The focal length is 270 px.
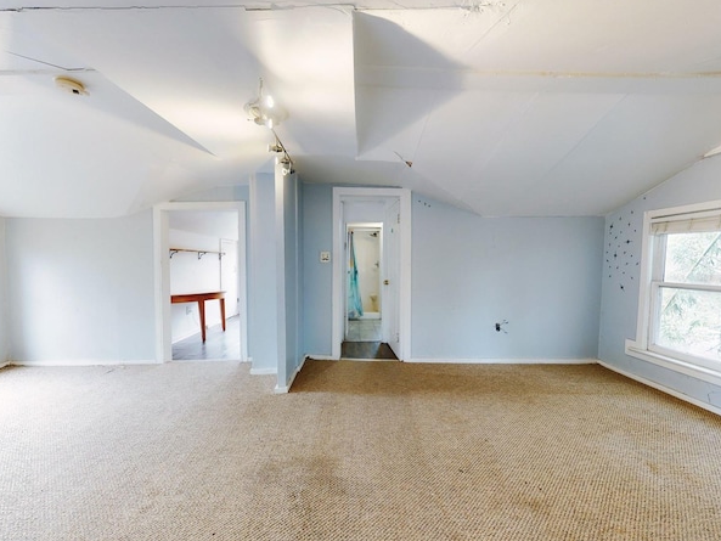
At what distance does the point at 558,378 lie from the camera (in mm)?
2711

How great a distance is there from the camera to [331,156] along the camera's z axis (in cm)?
238

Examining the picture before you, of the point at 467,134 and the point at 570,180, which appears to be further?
the point at 570,180

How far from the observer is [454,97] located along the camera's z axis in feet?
5.68

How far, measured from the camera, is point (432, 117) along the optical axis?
190 centimetres

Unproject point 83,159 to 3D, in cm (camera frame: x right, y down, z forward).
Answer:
(-235, -93, 226)

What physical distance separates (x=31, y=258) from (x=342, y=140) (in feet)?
12.2

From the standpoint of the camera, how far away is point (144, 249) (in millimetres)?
3017

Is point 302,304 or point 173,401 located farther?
point 302,304

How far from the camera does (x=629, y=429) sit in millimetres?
1890

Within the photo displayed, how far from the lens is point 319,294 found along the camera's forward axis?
316cm

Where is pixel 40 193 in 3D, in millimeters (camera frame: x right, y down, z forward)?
(-3117, -737, 2578)

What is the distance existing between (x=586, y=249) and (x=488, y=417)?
2.33 m

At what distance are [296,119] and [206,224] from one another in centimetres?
309

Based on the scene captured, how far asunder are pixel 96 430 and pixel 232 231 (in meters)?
3.67

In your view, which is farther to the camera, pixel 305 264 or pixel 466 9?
pixel 305 264

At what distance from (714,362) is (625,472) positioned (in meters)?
1.53

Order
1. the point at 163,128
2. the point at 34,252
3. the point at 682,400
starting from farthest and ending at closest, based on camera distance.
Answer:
the point at 34,252
the point at 682,400
the point at 163,128

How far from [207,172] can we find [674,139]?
150 inches

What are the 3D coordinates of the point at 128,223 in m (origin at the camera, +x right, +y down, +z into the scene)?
(-2.62, -0.52, 3.00)

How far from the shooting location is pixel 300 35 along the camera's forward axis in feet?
3.65

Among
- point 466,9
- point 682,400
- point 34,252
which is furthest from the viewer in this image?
point 34,252

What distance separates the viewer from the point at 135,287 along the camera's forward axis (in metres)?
3.01
